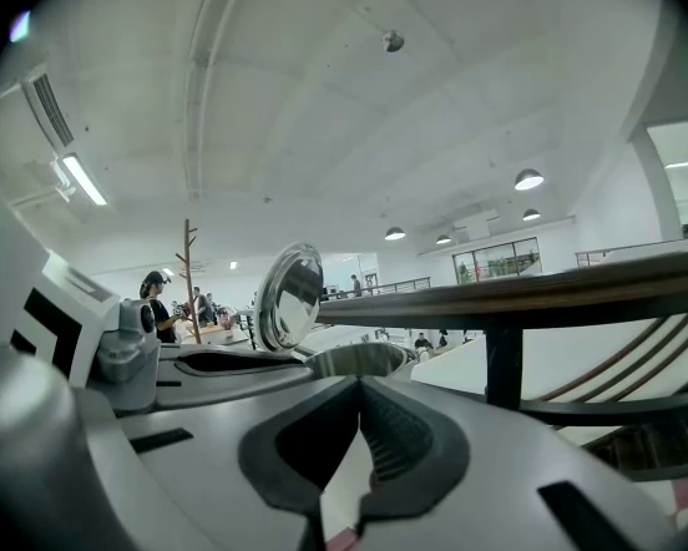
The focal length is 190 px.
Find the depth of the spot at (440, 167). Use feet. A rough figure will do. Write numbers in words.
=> Eleven feet.
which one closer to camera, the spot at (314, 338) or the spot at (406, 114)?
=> The spot at (406, 114).
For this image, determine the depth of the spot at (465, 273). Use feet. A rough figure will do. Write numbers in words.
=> Seventeen feet.
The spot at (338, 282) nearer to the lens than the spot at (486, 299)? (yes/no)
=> No.
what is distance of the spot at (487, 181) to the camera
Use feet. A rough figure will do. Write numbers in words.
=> Eleven feet.
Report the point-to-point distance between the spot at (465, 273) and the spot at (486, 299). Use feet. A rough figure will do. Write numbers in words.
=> Twenty feet.
